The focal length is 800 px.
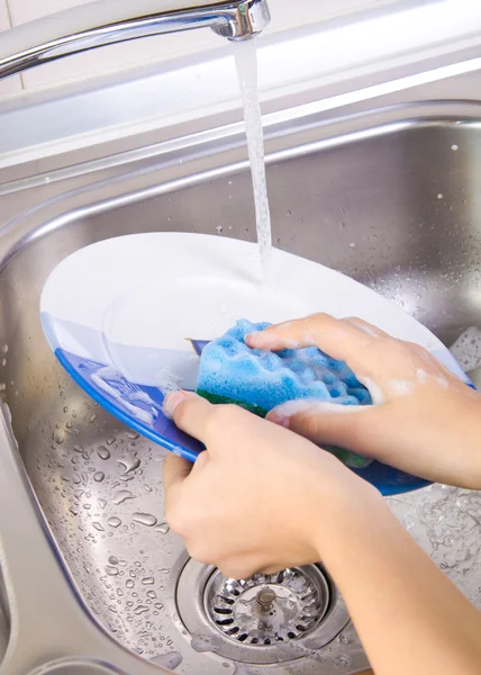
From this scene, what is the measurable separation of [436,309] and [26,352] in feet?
1.55

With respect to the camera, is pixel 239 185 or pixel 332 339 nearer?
pixel 332 339

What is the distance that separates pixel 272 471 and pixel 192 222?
0.44 metres

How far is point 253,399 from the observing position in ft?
2.02

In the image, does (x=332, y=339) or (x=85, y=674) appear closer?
(x=85, y=674)

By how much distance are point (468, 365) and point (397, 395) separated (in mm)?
331

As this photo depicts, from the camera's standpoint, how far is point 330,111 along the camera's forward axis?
3.03 feet

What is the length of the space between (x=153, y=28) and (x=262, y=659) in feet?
1.64

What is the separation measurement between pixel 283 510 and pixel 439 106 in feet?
2.00

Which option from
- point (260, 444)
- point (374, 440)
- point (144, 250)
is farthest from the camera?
point (144, 250)

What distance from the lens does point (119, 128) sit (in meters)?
0.93

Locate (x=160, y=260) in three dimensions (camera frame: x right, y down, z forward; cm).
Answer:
(-8, -8, 79)

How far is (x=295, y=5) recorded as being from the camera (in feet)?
3.18

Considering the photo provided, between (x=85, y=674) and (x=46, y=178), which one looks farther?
(x=46, y=178)

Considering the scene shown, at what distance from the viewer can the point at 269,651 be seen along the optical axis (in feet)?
2.16

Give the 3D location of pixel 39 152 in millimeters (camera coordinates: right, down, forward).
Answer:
(-226, -208, 899)

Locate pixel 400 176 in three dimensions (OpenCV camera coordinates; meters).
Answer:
(0.19, -0.19, 0.93)

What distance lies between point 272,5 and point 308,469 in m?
0.68

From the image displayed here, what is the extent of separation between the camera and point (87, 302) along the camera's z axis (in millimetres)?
708

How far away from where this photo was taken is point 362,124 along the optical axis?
901 mm

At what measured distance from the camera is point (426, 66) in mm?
994

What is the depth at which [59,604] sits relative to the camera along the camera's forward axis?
483 millimetres

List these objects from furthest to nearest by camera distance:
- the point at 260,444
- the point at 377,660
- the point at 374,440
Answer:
the point at 374,440 → the point at 260,444 → the point at 377,660
